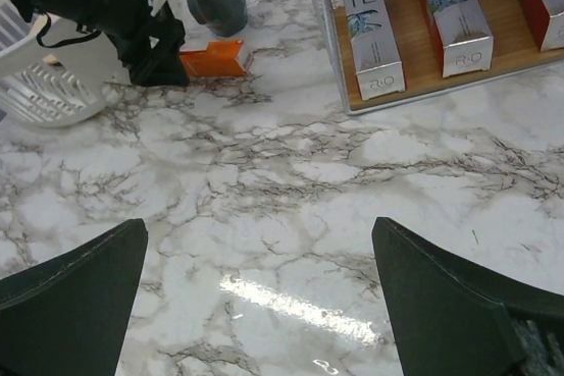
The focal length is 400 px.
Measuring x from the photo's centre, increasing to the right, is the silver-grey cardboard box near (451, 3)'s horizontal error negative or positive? positive
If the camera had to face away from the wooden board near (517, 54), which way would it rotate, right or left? left
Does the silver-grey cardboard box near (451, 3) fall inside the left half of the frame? no
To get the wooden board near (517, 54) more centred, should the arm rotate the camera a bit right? yes
